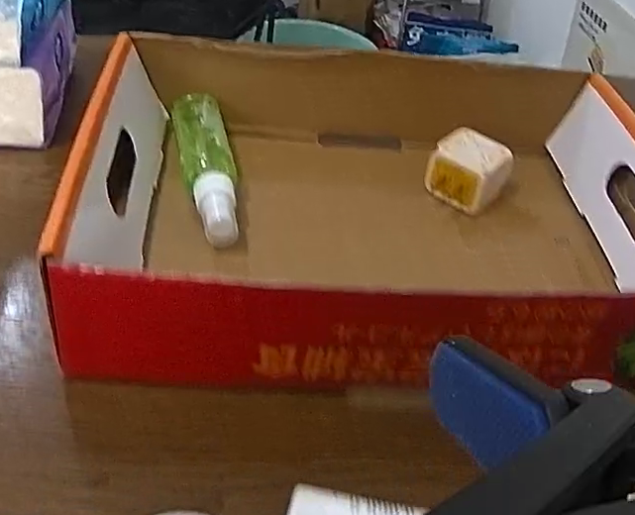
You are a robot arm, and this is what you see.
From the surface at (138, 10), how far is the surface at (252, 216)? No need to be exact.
127 cm.
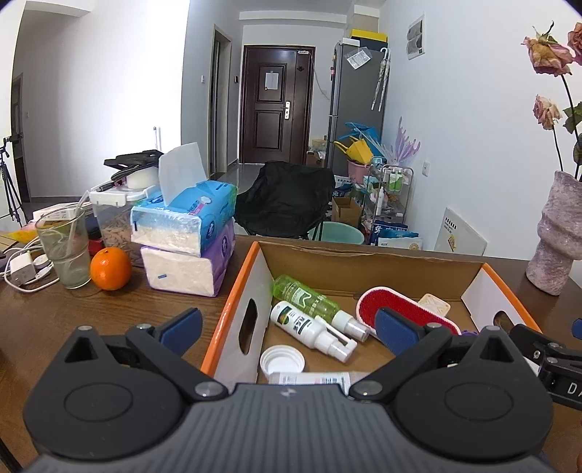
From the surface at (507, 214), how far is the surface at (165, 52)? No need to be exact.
284 cm.
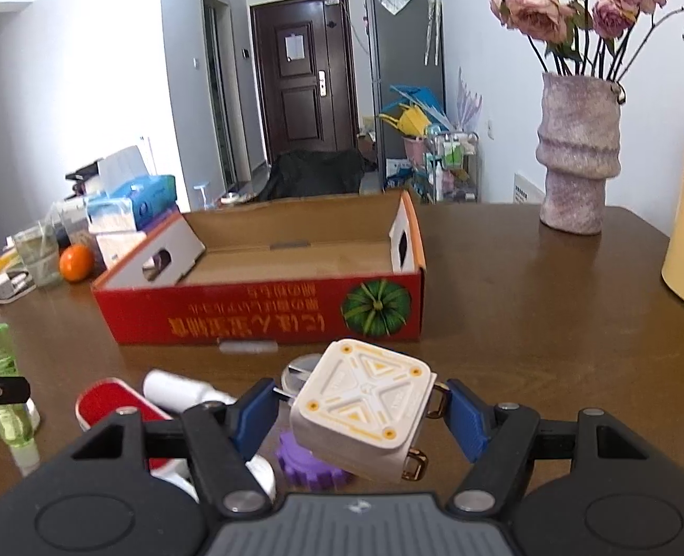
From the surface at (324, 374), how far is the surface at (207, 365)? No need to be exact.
25 cm.
